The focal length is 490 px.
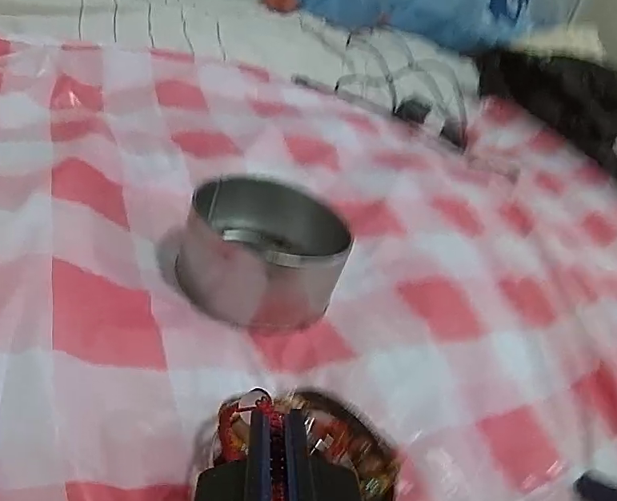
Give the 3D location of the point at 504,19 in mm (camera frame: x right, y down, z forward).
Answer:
(567, -670, 1230)

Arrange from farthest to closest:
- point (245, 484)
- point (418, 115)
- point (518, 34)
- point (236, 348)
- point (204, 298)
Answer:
point (518, 34)
point (418, 115)
point (204, 298)
point (236, 348)
point (245, 484)

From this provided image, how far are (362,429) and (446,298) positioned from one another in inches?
6.12

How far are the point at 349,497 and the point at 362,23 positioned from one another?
1069 mm

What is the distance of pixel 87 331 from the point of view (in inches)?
7.76

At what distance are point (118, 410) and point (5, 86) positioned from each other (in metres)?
0.372

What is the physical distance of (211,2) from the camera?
0.861 m

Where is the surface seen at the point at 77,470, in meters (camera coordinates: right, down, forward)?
(-0.083, 0.078, 0.150)

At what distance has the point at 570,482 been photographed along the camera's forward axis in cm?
24.6

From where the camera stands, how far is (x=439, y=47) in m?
1.142

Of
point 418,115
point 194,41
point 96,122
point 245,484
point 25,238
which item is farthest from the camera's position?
point 418,115

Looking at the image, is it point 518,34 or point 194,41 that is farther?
point 518,34

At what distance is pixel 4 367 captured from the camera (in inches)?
6.32

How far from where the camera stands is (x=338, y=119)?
591 mm

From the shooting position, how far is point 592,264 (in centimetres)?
53.0

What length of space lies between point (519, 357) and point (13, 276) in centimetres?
31.7

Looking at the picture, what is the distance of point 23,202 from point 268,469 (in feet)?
0.707

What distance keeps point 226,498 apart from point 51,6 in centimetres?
77.9

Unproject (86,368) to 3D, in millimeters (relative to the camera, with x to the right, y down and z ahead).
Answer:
(-91, 47, 184)

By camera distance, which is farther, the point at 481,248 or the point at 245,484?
the point at 481,248

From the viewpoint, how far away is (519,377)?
30.7 cm

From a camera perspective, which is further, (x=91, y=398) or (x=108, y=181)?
(x=108, y=181)

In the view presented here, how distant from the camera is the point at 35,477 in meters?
0.140
